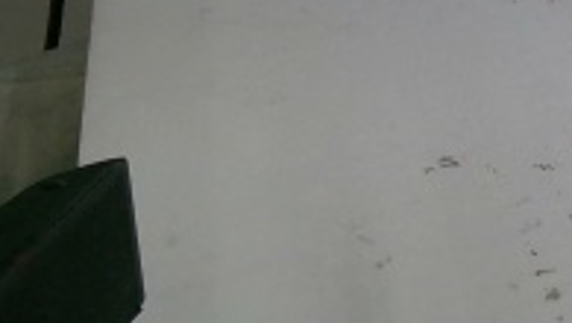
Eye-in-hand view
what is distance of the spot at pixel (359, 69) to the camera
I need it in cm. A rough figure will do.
32 centimetres.

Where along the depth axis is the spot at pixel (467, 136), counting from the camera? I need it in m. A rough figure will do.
0.29 metres.

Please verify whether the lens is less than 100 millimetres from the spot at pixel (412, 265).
No.

